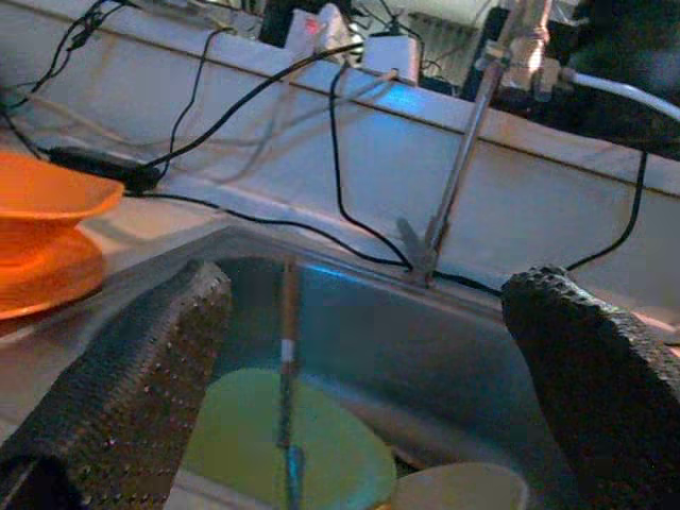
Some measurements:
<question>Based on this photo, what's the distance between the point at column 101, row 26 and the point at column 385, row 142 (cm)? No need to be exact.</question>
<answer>Around 43 centimeters.</answer>
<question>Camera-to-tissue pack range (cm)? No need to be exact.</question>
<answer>No tissue pack in view, so I can't say.</answer>
